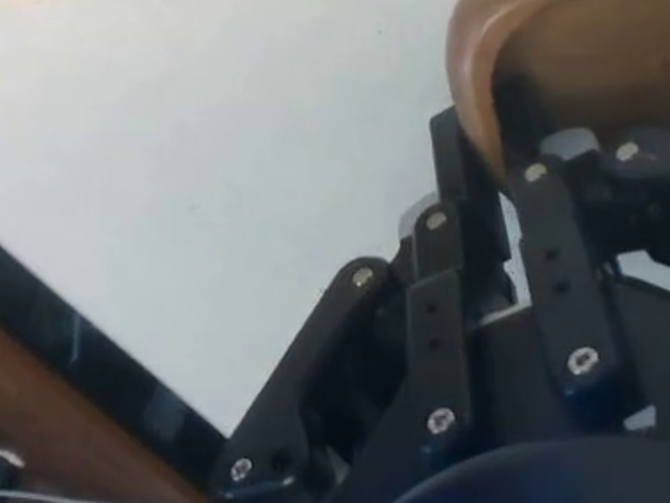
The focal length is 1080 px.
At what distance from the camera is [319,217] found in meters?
0.445

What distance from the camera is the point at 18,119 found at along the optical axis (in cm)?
47.7

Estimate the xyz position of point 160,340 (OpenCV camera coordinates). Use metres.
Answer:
(-0.096, 0.049, 0.594)

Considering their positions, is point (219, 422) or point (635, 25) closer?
point (635, 25)

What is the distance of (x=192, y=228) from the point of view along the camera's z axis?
1.608 ft

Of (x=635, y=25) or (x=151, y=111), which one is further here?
(x=151, y=111)

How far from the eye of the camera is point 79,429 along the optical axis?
0.840 metres

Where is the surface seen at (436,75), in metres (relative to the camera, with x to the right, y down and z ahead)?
(0.033, -0.057, 0.354)

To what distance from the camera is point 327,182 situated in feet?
1.389

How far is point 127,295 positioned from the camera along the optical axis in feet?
1.862

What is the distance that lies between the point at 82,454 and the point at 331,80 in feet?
1.930

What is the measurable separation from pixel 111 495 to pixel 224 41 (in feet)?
2.082

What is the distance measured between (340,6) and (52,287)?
309 millimetres

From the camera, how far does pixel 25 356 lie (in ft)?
2.588

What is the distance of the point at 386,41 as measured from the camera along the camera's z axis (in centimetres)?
35.2

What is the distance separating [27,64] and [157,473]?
480 millimetres

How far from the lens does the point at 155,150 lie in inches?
17.82

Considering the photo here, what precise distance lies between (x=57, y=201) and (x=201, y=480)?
16.06 inches

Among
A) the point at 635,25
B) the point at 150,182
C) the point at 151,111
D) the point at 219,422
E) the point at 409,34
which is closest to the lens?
the point at 635,25

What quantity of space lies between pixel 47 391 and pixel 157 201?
0.374 meters

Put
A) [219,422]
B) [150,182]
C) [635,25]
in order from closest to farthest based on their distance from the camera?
[635,25], [150,182], [219,422]

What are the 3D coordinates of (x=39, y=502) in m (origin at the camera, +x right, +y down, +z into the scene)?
(-0.277, 0.236, 1.019)

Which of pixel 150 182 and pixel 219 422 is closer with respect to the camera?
pixel 150 182
